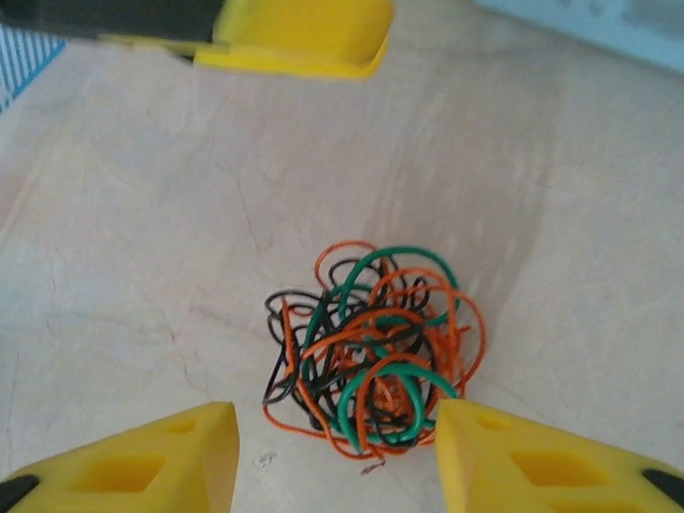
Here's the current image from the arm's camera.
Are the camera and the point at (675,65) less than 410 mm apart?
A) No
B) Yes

B

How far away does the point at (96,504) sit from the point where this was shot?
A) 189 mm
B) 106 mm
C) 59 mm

C

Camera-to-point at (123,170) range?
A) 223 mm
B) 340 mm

B

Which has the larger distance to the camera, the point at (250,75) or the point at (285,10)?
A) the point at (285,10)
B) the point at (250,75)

B

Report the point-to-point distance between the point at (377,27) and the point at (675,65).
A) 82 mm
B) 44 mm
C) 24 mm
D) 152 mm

D

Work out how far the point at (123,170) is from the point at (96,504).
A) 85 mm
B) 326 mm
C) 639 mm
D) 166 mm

B

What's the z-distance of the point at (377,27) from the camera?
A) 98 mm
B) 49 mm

A

